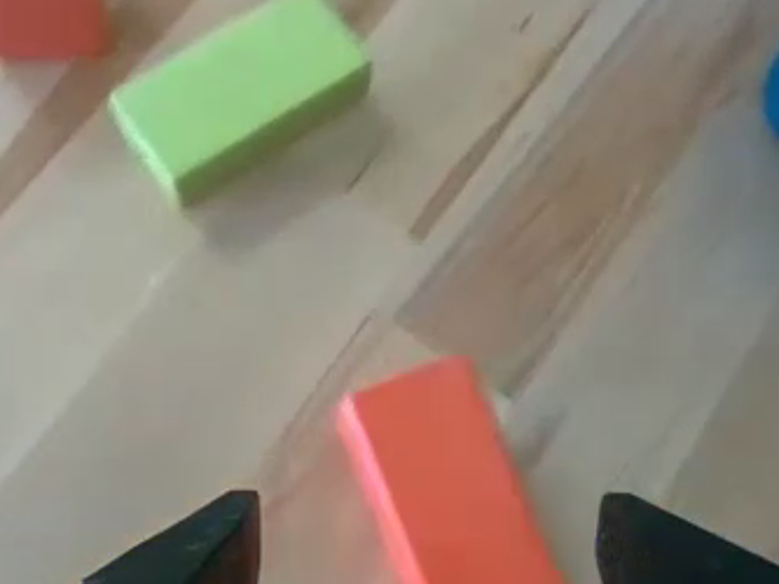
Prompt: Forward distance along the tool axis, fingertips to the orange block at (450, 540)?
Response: 1.5 inches

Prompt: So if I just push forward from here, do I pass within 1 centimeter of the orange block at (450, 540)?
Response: No

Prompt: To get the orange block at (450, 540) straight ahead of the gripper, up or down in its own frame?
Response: Down

